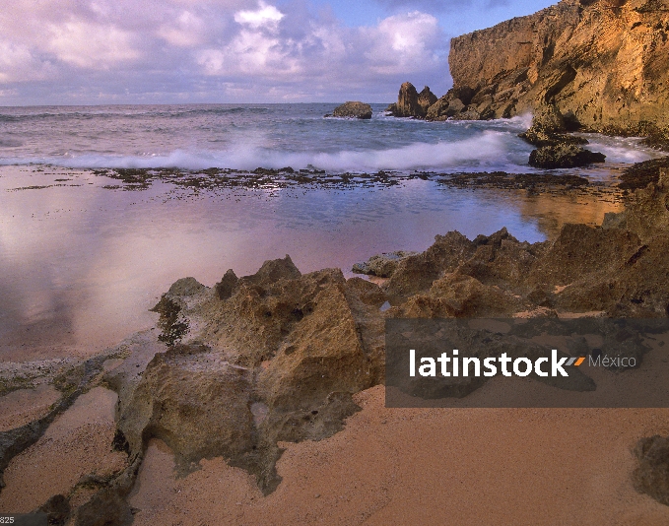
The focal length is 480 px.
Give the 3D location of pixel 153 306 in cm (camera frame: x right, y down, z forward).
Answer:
(-160, 39, 430)

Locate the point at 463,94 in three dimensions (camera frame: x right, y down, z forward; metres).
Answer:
(11.69, -15.30, 43.21)

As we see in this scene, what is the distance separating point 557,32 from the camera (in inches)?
1186

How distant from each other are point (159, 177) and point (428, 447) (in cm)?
1249

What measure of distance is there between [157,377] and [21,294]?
120 inches

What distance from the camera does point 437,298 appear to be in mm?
2951

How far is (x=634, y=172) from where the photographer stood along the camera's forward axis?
42.1ft

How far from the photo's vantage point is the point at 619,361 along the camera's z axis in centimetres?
234

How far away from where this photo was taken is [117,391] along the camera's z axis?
2.96 meters

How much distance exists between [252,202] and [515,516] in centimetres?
856

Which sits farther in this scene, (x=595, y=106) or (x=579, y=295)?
(x=595, y=106)

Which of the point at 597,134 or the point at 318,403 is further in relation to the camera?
the point at 597,134

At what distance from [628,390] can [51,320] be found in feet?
13.9

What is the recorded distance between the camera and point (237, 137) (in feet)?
81.3

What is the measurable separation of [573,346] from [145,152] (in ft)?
62.6

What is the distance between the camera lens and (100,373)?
124 inches

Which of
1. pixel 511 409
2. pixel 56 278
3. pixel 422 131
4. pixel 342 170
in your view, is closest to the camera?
pixel 511 409

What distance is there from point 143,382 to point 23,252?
457 centimetres

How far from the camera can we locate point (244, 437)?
2.23 meters

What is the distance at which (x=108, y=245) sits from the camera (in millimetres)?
6403

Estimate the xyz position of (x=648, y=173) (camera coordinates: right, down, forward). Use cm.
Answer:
(817, -232, 1229)

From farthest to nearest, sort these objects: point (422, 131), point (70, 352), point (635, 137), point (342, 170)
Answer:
point (422, 131) → point (635, 137) → point (342, 170) → point (70, 352)
